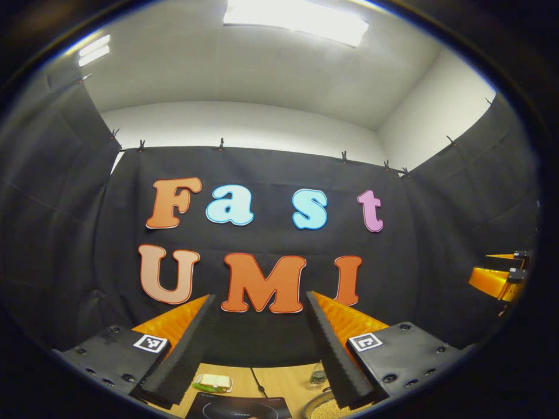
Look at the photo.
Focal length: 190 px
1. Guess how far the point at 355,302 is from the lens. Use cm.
72.1
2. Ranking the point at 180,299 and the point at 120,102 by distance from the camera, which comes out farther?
point at 120,102
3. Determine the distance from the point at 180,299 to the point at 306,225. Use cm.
66.8
